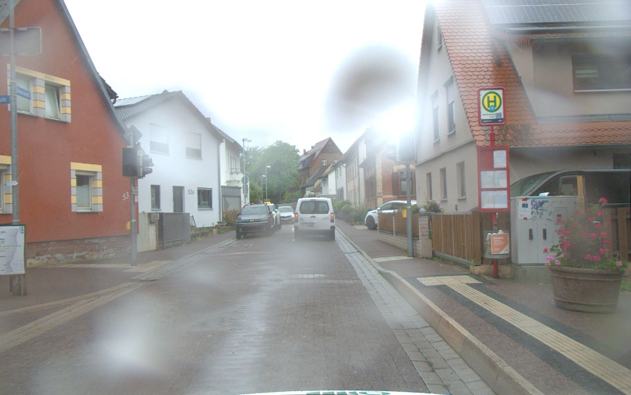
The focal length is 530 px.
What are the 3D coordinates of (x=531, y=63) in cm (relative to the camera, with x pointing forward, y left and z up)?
(1394, -554, 328)

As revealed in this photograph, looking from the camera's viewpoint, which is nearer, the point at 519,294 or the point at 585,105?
the point at 519,294

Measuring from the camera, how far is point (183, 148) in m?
30.3

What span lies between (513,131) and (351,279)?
595 cm

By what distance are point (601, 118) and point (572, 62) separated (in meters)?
1.59

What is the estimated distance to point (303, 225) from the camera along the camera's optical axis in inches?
878

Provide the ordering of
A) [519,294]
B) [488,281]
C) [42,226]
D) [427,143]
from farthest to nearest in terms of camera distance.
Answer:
[427,143] → [42,226] → [488,281] → [519,294]

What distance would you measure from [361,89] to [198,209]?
63.7 feet

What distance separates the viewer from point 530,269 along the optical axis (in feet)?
29.1

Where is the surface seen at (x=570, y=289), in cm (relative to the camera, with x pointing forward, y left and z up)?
(614, -288, -105)

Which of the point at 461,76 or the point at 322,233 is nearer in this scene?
the point at 461,76

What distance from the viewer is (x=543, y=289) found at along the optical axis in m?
7.69

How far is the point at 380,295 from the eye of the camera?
28.8 feet

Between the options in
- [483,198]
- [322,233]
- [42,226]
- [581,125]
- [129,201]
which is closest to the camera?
[483,198]

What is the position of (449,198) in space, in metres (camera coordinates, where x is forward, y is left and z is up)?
(16.95, -4.12, -0.14)

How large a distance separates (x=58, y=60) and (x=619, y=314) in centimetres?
1503

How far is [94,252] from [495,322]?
13.9 m

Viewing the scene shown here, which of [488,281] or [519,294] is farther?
[488,281]

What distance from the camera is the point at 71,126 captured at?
51.0 feet

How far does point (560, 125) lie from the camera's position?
13465mm

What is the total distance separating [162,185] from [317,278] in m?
19.6

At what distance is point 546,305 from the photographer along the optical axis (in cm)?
630

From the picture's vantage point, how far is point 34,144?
14347mm
